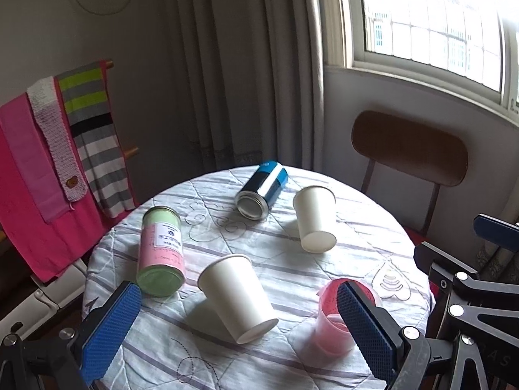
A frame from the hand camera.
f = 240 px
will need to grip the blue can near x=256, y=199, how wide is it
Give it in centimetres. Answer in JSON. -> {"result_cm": 5.7}
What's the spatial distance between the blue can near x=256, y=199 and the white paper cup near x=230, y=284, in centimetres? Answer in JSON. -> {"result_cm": 17.1}
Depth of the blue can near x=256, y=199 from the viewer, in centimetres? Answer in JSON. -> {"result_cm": 38.0}
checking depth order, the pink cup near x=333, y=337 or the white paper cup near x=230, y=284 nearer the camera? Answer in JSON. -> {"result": "pink cup"}
